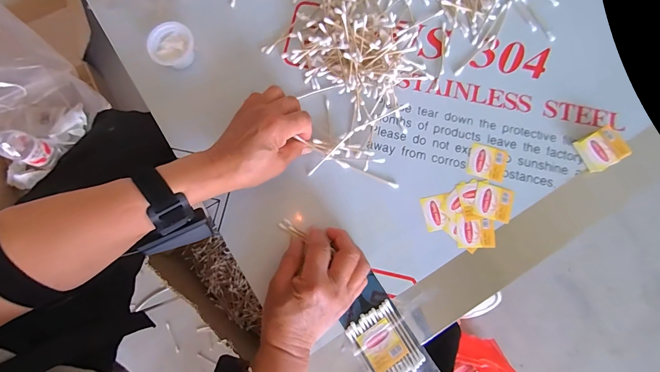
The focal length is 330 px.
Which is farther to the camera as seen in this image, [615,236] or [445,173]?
[615,236]

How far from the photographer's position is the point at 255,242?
37.5 centimetres

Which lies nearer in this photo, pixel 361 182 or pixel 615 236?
pixel 361 182

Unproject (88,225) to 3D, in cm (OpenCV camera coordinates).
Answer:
(-19.6, 3.2, 26.6)

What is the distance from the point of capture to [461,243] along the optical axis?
0.376 metres

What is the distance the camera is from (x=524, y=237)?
38.2 centimetres

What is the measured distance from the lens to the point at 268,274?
363 millimetres

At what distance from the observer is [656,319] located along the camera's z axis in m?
0.791

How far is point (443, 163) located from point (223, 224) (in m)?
0.269

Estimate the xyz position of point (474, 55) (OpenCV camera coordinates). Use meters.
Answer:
(0.184, -0.165, 0.415)

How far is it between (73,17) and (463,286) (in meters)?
1.216

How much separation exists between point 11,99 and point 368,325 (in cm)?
100.3

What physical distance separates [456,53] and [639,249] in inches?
32.19

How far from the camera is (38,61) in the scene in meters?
0.781

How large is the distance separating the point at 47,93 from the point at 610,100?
1.144m

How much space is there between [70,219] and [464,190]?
386 millimetres

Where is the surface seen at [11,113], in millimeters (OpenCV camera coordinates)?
(-796, -180, 819)

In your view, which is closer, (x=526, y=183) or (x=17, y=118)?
(x=526, y=183)

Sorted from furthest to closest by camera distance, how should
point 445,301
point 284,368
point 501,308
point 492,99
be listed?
point 501,308 > point 492,99 > point 445,301 > point 284,368

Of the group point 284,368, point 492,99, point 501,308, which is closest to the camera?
point 284,368

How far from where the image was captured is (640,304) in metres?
0.799

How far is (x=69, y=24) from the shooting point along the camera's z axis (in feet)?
3.110

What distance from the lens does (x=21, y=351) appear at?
0.944 feet
